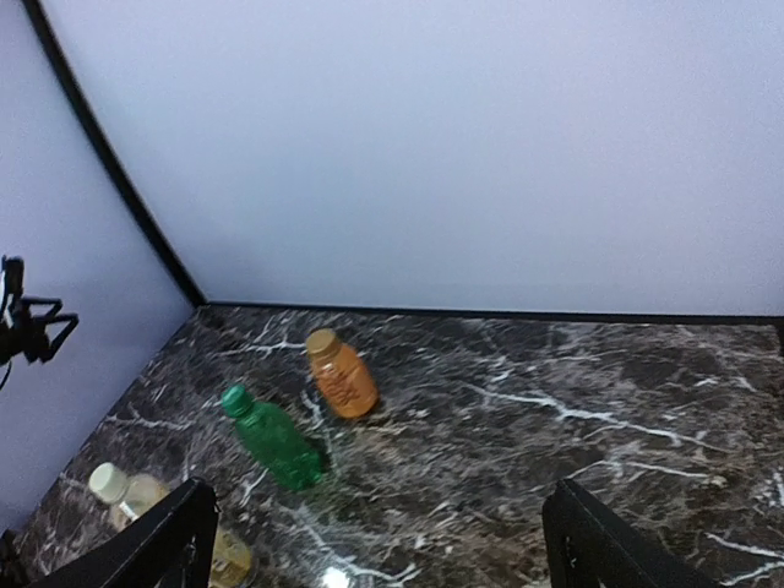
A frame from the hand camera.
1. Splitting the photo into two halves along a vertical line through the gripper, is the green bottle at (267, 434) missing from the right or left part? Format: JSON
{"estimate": "right"}
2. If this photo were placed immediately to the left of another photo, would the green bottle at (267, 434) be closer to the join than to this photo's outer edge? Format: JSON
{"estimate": "no"}
